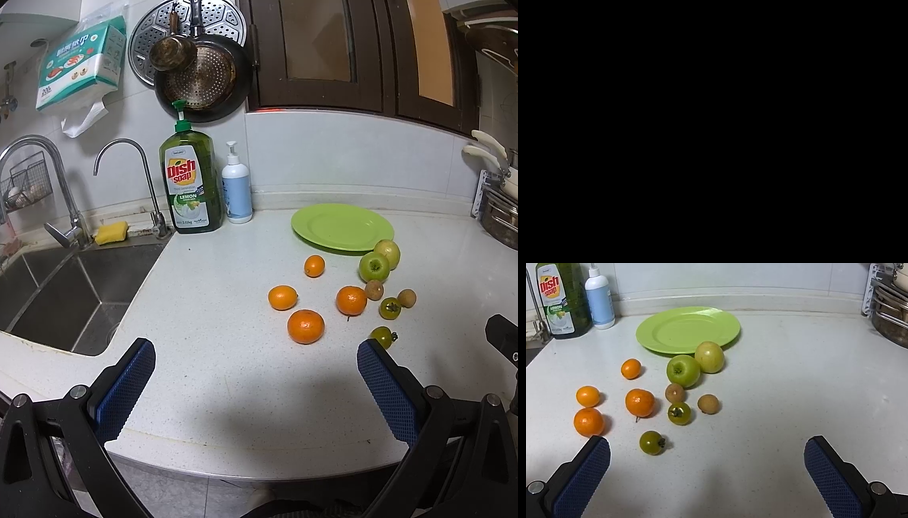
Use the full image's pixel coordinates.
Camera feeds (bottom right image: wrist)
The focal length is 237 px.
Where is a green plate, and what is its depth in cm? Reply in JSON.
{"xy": [688, 329], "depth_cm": 52.4}
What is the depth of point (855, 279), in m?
0.567
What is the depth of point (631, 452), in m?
0.267
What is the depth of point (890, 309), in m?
0.441
